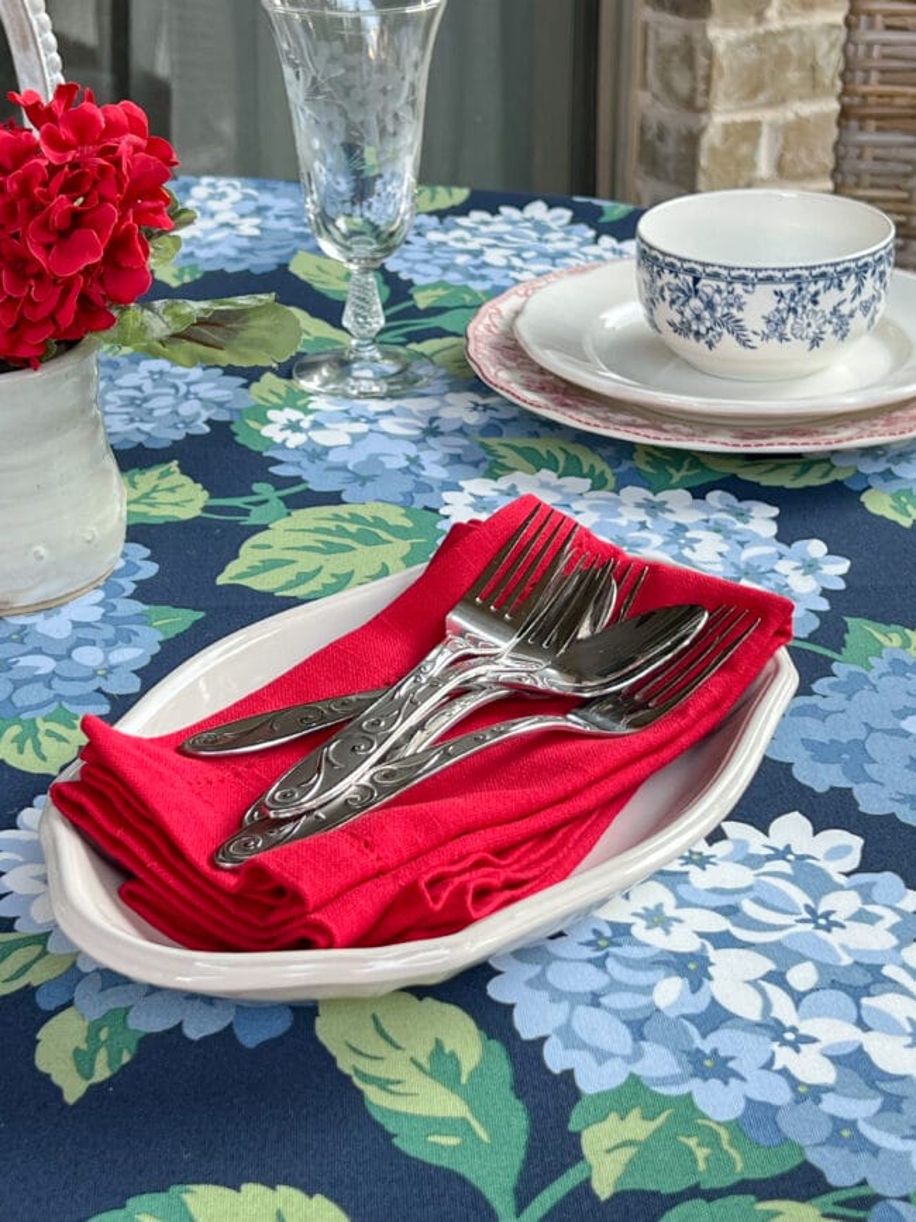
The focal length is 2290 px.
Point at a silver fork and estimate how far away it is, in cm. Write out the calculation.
Position in the image: (578, 720)
Endpoints: (214, 860), (756, 627)
Apparent size = √((756 - 214)² + (860 - 627)²) = 590 px
Physical size ≈ 20.0 cm
Distance from the camera = focal length · physical size / apparent size = 2290 · 20.0 / 590 = 77.6 cm
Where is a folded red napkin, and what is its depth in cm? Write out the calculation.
Position in the image: (407, 835)
Endpoints: (126, 868), (785, 637)
Apparent size = √((785 - 126)² + (868 - 637)²) = 698 px
Physical size ≈ 22.2 cm
Distance from the camera = focal length · physical size / apparent size = 2290 · 22.2 / 698 = 72.8 cm
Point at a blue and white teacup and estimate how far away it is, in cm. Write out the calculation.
Position in the image: (763, 278)
Endpoints: (639, 284), (889, 272)
Apparent size = √((889 - 639)² + (284 - 272)²) = 250 px
Physical size ≈ 11.1 cm
Distance from the camera = focal length · physical size / apparent size = 2290 · 11.1 / 250 = 101.7 cm
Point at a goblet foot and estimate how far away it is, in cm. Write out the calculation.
Position in the image: (364, 372)
Endpoints: (293, 374), (436, 369)
Apparent size = √((436 - 293)² + (374 - 369)²) = 143 px
Physical size ≈ 6.9 cm
Distance from the camera = focal length · physical size / apparent size = 2290 · 6.9 / 143 = 110.5 cm
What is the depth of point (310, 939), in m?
0.684
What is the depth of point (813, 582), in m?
0.924
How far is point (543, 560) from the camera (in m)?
0.855
